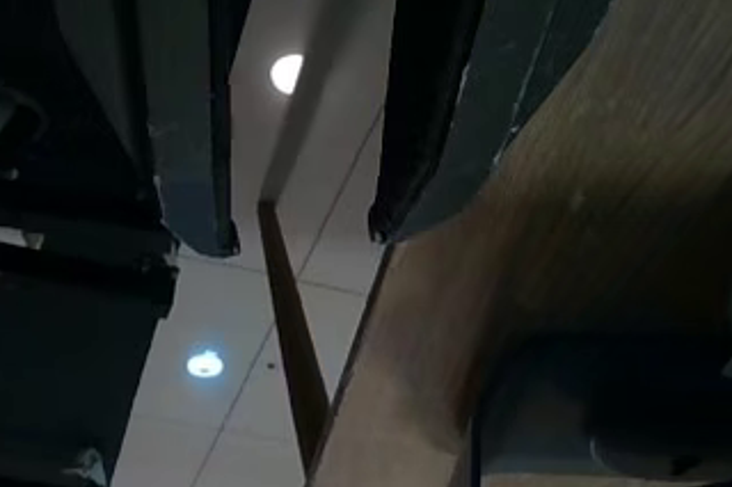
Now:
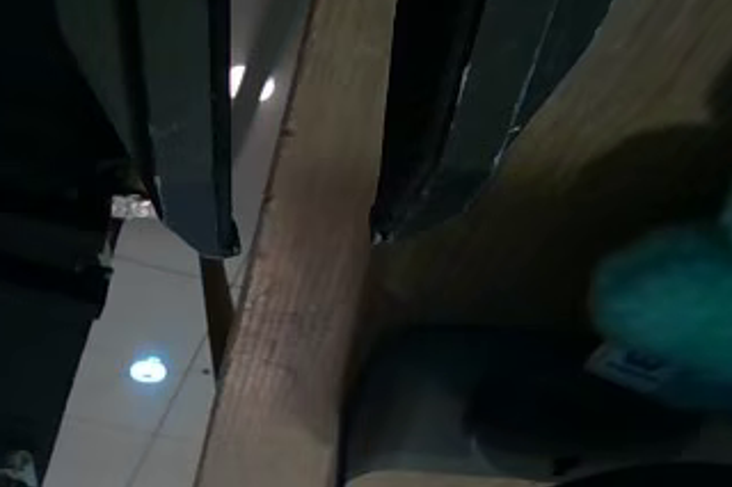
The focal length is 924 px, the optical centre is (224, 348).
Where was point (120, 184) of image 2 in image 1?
hidden
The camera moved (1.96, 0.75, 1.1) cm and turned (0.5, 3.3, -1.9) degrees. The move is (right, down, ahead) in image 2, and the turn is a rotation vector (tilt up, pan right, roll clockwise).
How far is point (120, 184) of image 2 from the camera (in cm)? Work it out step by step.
Match in image 1: hidden, so can't triangulate
Estimated depth ≈ 124.9 cm
